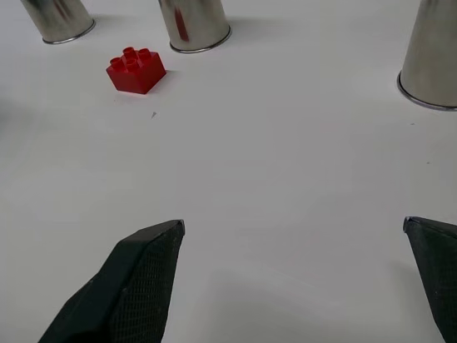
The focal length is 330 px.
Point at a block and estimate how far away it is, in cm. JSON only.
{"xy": [134, 72], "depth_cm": 24.0}
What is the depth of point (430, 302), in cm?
8.9
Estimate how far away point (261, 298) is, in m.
0.122
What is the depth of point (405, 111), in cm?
20.4
